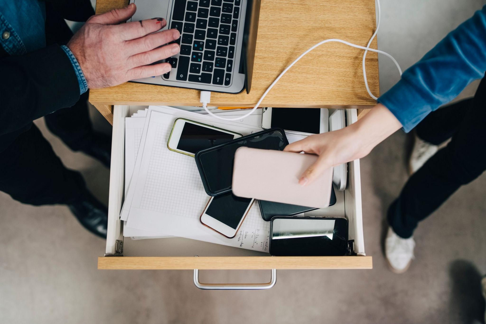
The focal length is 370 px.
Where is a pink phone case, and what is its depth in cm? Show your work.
Location: (278, 177)
Edge pixels: (234, 166), (330, 190)
Apparent span = sqrt((330 - 234)**2 + (190 - 166)**2) = 99 px
Real span ~ 15.5 cm
Distance = focal length * real span / apparent span = 370 * 15.5 / 99 = 57.9 cm
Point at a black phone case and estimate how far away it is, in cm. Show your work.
Location: (231, 143)
Edge pixels: (200, 176), (279, 127)
Apparent span = sqrt((279 - 200)**2 + (176 - 127)**2) = 93 px
Real span ~ 16.0 cm
Distance = focal length * real span / apparent span = 370 * 16.0 / 93 = 63.7 cm
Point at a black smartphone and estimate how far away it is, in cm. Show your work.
Location: (225, 158)
Edge pixels: (200, 178), (282, 129)
Apparent span = sqrt((282 - 200)**2 + (178 - 129)**2) = 96 px
Real span ~ 16.6 cm
Distance = focal length * real span / apparent span = 370 * 16.6 / 96 = 64.0 cm
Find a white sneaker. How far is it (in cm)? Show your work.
Location: (398, 251)
Edge pixels: (390, 227), (403, 272)
Apparent span = sqrt((403 - 390)**2 + (272 - 227)**2) = 47 px
Real span ~ 12.8 cm
Distance = focal length * real span / apparent span = 370 * 12.8 / 47 = 100.8 cm
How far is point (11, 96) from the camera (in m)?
0.483
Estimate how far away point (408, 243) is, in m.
1.005
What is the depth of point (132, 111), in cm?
68.5
